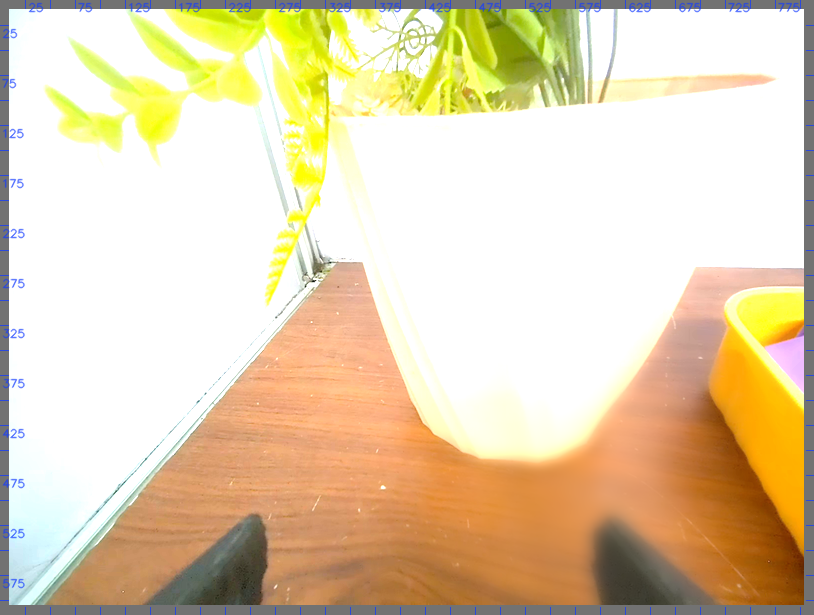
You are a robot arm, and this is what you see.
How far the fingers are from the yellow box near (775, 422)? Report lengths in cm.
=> About 19.7 cm
